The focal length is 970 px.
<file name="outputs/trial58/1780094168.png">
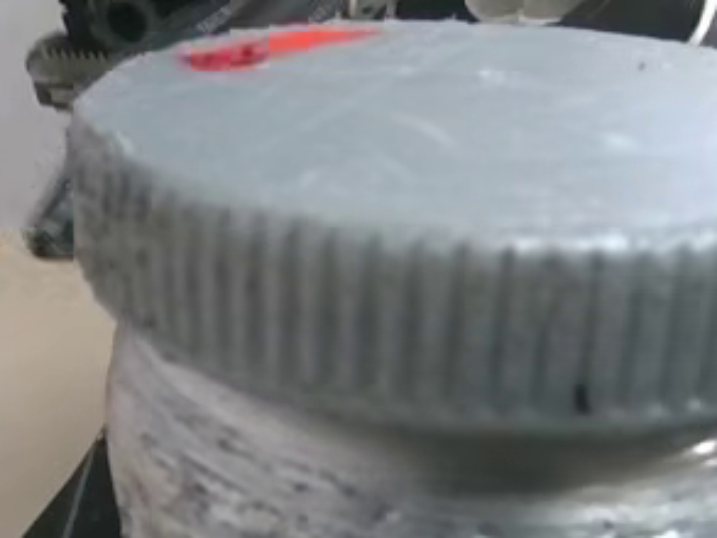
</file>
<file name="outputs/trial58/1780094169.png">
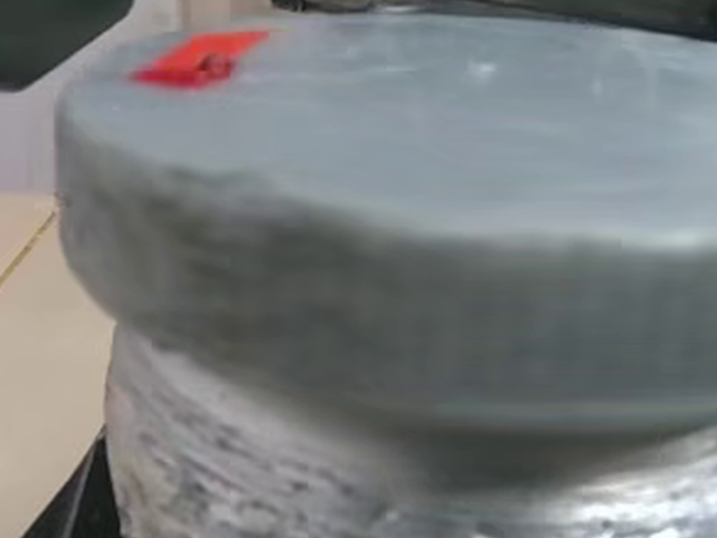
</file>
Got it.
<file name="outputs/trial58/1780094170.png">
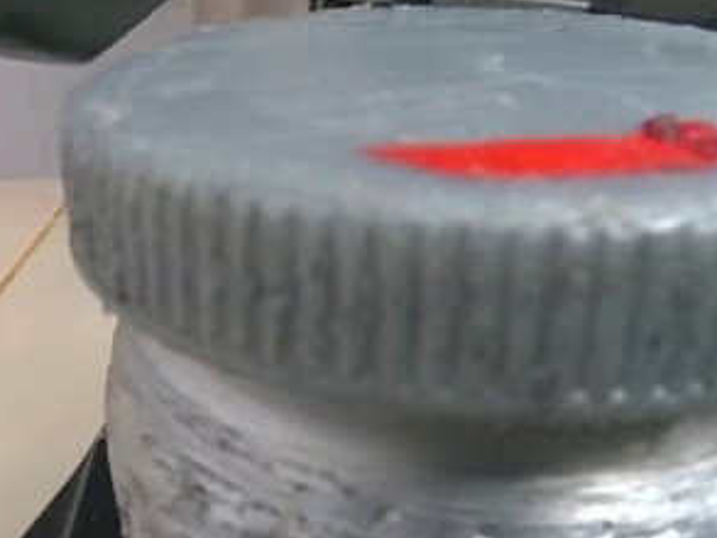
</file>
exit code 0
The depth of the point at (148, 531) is 0.057 metres.
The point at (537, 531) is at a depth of 0.052 metres.
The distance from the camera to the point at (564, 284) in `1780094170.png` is 0.051 metres.
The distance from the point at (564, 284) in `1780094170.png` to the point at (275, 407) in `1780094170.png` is 0.017 metres.
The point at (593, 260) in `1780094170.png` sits 0.051 metres from the camera.
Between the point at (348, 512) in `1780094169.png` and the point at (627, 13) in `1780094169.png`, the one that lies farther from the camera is the point at (627, 13) in `1780094169.png`.
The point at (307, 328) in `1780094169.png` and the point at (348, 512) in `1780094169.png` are 0.011 metres apart.
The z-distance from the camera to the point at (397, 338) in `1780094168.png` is 0.054 metres.
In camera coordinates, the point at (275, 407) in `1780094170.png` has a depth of 0.053 metres.
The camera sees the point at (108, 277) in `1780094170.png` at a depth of 0.056 metres.
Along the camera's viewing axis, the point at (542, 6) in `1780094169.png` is 0.112 metres out.
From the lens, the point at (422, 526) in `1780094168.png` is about 0.056 metres away.
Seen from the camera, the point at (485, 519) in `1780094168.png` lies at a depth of 0.056 metres.
